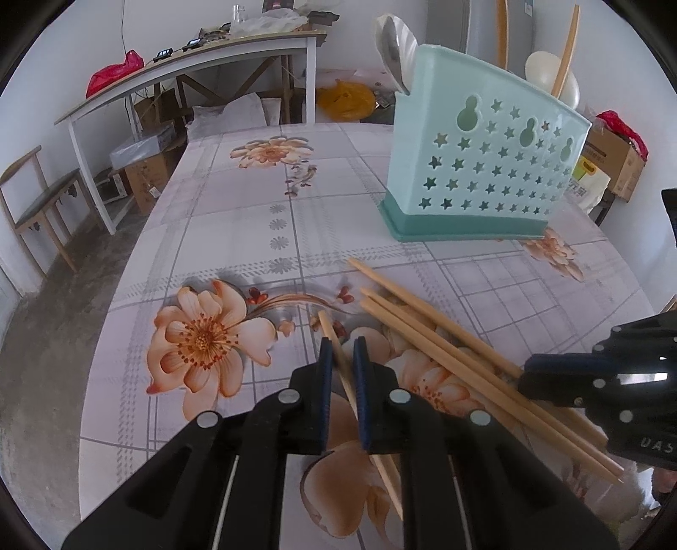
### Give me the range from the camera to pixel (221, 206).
Roughly 0.223 metres.

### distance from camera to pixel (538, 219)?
Roughly 0.199 metres.

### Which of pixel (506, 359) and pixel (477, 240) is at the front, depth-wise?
Pixel (506, 359).

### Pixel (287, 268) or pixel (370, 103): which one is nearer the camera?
Pixel (287, 268).

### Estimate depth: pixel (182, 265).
Roughly 0.171 metres.

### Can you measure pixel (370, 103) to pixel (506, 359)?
Roughly 1.745 metres.

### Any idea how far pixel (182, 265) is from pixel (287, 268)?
Roughly 0.083 metres.

